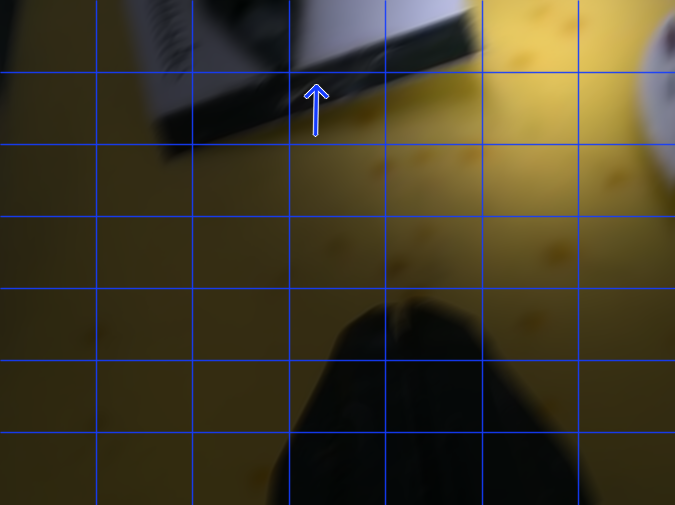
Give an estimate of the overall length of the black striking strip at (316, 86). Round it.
Roughly 0.08 m
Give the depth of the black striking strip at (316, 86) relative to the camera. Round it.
Roughly 0.16 m
